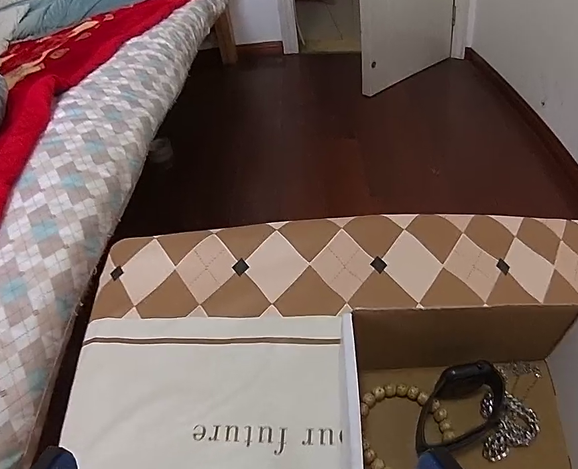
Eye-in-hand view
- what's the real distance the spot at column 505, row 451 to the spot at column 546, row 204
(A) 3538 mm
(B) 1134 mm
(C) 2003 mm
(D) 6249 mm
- (B)
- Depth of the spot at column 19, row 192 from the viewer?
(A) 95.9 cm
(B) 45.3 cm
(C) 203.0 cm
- (B)
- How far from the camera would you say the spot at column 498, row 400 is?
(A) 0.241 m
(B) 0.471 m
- (A)
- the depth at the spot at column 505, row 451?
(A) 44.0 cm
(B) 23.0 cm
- (B)
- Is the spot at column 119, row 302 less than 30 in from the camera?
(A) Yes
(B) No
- (A)
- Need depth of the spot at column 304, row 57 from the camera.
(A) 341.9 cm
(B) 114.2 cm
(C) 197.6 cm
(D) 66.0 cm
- (C)
